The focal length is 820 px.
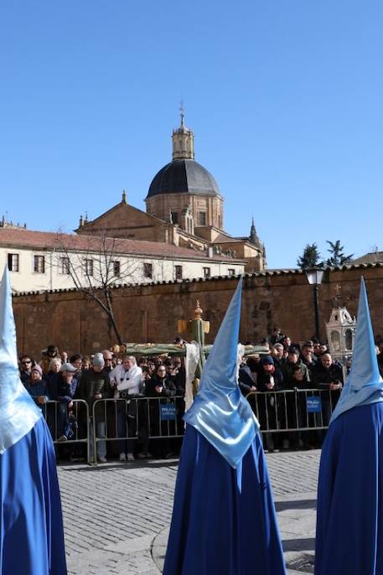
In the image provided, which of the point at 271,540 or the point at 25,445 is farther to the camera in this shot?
the point at 271,540

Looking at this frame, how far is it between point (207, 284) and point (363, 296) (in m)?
23.0

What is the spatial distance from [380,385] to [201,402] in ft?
3.83

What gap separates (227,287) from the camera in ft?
91.6

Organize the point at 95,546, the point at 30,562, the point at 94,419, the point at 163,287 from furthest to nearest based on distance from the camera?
1. the point at 163,287
2. the point at 94,419
3. the point at 95,546
4. the point at 30,562

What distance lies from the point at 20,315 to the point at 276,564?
2863cm

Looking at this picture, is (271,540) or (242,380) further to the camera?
(242,380)

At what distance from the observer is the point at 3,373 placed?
188 inches

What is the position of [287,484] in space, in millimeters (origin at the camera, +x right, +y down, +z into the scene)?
(1188, 2437, 10767)

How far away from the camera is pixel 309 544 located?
25.1 feet

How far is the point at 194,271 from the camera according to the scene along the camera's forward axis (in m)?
63.0

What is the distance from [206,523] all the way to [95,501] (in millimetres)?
4830

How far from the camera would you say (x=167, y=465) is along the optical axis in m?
12.8

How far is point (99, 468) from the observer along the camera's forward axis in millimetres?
12614

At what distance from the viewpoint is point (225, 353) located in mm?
5771

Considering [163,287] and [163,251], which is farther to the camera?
[163,251]

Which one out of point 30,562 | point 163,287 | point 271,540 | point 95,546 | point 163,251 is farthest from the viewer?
point 163,251

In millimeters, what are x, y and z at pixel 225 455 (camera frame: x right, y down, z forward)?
(211, 1070, 5490)

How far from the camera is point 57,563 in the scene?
16.1 ft

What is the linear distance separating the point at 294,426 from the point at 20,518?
10067 millimetres

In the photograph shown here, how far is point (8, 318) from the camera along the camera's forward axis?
15.8 ft

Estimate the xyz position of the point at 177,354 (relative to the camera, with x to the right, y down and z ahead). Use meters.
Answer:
(-0.38, 1.72, 21.67)

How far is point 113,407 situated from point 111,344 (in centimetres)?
1690
